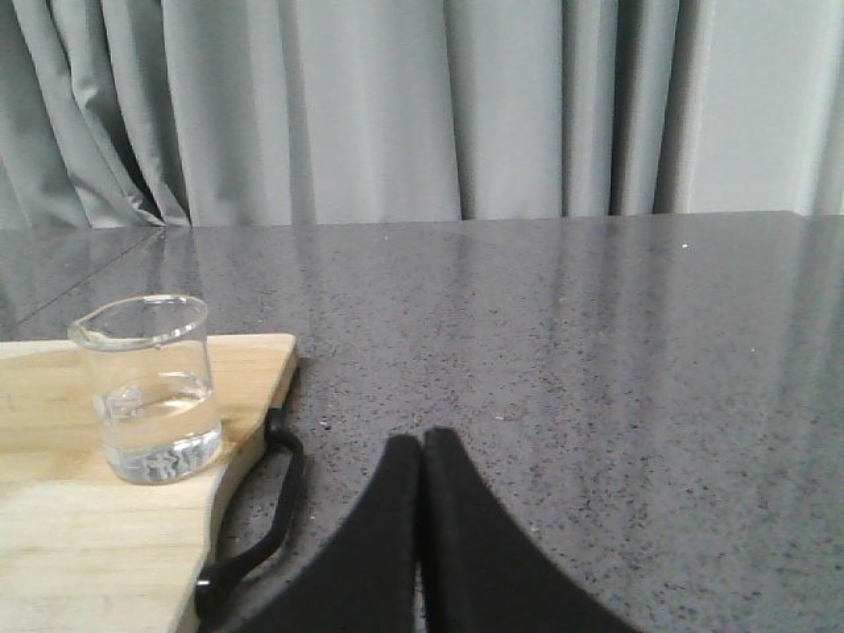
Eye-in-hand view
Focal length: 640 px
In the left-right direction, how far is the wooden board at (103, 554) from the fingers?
From here, 10.6 cm left.
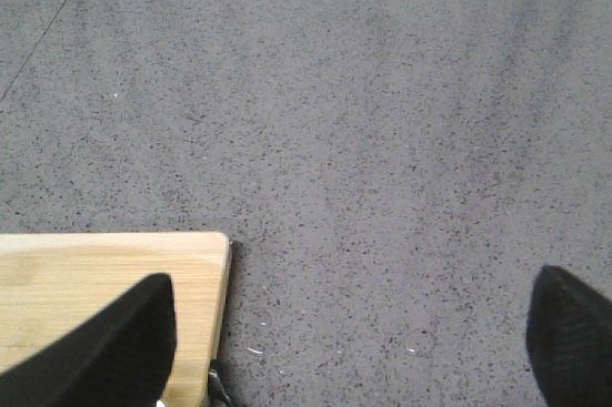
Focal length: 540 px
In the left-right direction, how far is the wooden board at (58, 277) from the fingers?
From here, 17.4 cm left.
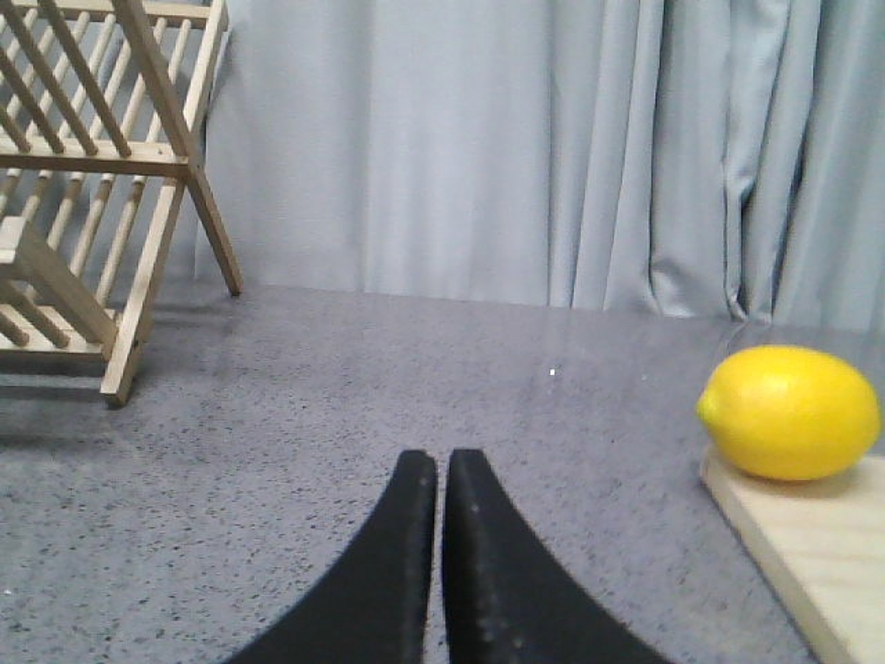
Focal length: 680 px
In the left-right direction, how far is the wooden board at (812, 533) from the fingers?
From here, 16.7 cm right.
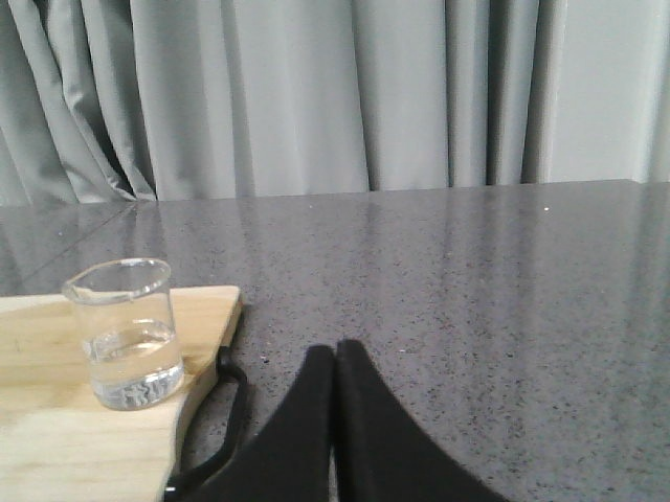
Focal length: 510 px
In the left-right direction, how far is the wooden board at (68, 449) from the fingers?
From here, 11.8 cm left.
